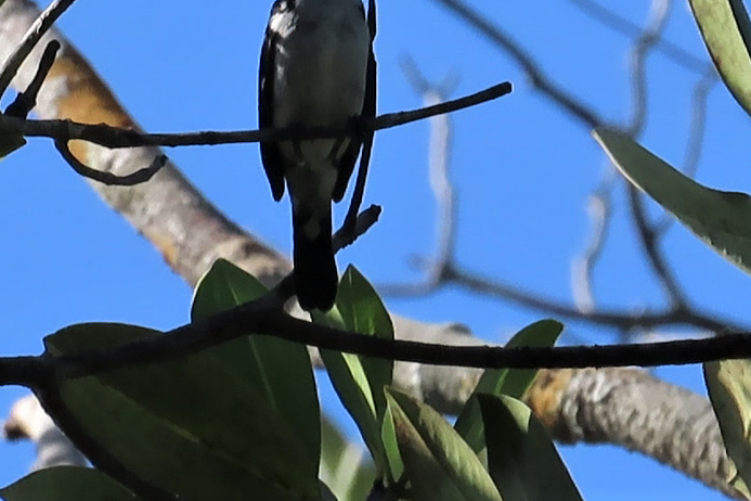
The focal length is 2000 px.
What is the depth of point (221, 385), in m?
0.59
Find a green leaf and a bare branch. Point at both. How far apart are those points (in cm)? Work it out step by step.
Green leaf: pixel (733, 43), depth: about 55.6 cm
Bare branch: pixel (249, 133), depth: about 56.3 cm
Difference across the image: about 13.8 cm
Depth difference = 56.3 - 55.6 = 0.7 cm
Straight-line distance = sqrt(difference across the image^2 + depth difference^2) = sqrt(13.8^2 + 0.7^2) = 13.8 cm
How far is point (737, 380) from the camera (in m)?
0.59
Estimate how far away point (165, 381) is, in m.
0.59
